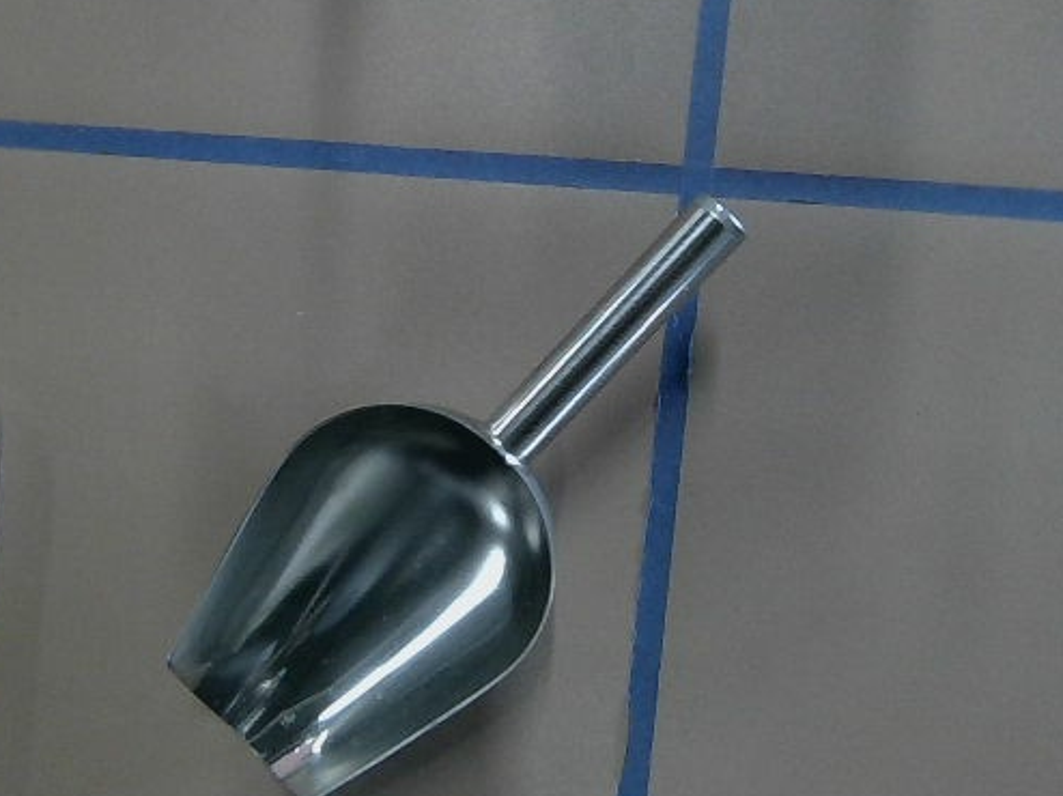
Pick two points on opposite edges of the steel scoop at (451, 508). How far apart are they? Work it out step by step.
Physical span ≈ 23.3 cm
Opposite edges: (233, 726), (737, 223)
Span in the image = sqrt((737 - 233)^2 + (726 - 223)^2) = 712 px
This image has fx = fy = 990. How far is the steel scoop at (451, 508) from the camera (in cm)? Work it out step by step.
Distance from the camera = focal length * physical span / span in the image = 990 * 23.3 / 712 = 32.4 cm
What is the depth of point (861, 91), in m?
0.330
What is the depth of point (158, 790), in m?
0.362
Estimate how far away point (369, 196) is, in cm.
34.9
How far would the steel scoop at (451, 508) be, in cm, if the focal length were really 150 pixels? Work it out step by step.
Distance from the camera = focal length * physical span / span in the image = 150 * 23.3 / 712 = 4.9 cm
